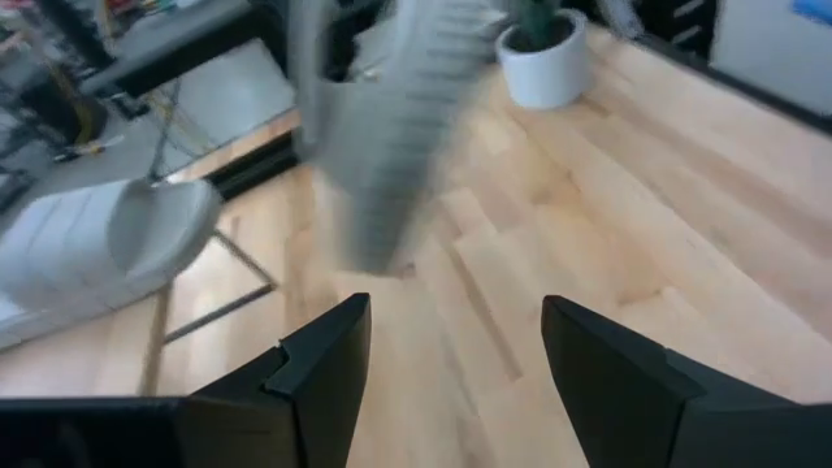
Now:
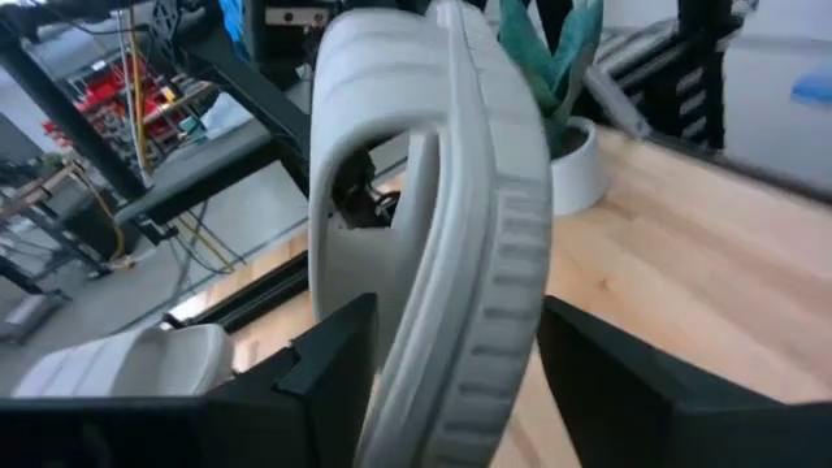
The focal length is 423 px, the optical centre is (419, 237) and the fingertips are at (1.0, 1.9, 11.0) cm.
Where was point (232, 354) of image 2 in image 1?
[216, 220]
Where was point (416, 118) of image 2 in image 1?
out of view
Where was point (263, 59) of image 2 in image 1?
out of view
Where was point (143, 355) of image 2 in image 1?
[132, 208]
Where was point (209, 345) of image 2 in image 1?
[197, 199]
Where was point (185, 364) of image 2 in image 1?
[173, 216]
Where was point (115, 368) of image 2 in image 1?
[106, 217]
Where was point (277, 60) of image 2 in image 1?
out of view
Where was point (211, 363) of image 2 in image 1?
[198, 217]
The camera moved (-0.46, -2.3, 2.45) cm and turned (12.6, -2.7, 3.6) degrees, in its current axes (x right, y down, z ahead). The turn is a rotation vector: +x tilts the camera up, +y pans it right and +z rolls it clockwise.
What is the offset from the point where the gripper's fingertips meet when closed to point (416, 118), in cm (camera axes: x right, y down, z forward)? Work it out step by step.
Match in image 1: out of view, so can't triangulate
Depth by eye ≈ 9.4 cm
Right of the camera = (x - centre x) · depth / focal length = (416 - 419) · 9.4 / 423 = -0.1 cm
Down from the camera = (y - centre y) · depth / focal length = (118 - 237) · 9.4 / 423 = -2.6 cm
From the fingertips = (right, down, depth) - fingertips = (-0.1, -2.6, 9.4) - (1.0, 1.9, 11.0) = (-1.1, -4.5, -1.6) cm
Between the fingers? no
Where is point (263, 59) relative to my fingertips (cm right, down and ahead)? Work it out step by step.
Match in image 1: out of view, so can't triangulate
Depth by eye ≈ 26.2 cm
Right of the camera ≈ -9.8 cm
Down from the camera ≈ -11.2 cm
From the fingertips = (right, down, depth) - fingertips = (-9.8, -11.2, 26.2) - (1.0, 1.9, 11.0) = (-10.8, -13.1, 15.2) cm
Between the fingers? no
